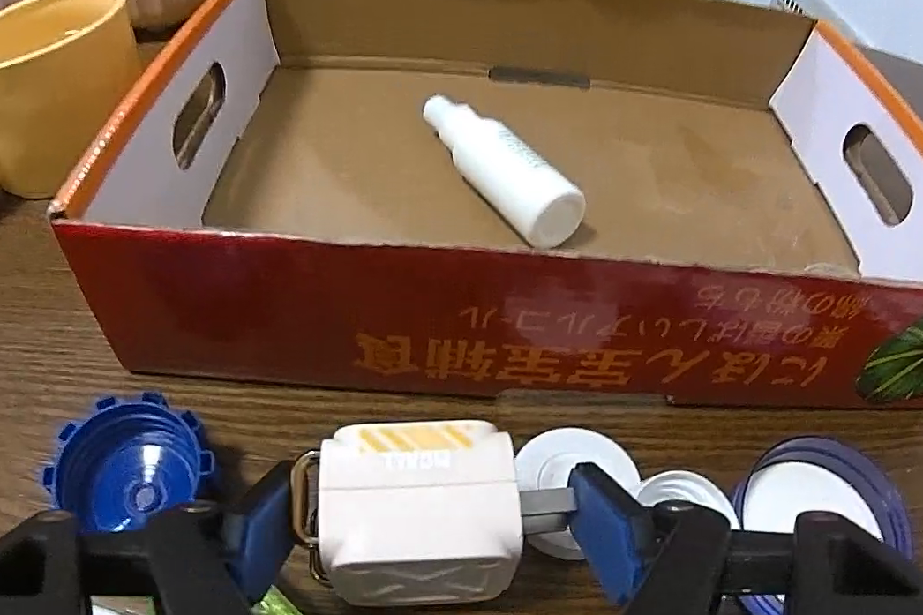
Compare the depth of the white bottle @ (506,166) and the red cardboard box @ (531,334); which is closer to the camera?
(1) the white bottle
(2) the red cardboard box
2
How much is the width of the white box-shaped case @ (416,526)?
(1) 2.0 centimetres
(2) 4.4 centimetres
2
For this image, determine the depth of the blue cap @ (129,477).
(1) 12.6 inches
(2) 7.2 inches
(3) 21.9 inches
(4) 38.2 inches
2
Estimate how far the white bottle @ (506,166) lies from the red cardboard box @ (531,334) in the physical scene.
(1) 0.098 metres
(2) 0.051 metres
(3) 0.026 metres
1
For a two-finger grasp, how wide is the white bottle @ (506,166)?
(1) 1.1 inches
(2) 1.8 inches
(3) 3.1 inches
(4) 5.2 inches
1
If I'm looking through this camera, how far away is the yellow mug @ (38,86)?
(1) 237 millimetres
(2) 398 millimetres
1
